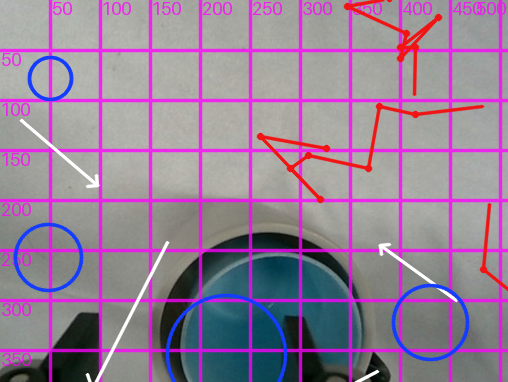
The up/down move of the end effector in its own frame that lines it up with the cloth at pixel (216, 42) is 12.8 cm up.
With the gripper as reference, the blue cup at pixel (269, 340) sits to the right.
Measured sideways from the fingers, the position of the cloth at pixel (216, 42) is 0.8 cm to the right.
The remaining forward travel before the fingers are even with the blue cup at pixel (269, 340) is 6.8 cm.
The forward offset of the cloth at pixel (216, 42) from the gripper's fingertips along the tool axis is 10.3 cm.
